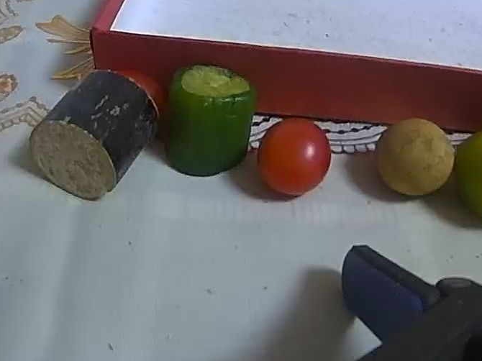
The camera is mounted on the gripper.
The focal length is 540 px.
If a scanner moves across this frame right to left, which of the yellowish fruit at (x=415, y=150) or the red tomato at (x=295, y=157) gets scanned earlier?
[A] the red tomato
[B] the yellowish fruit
B
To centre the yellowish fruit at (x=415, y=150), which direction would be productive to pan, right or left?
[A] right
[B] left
A
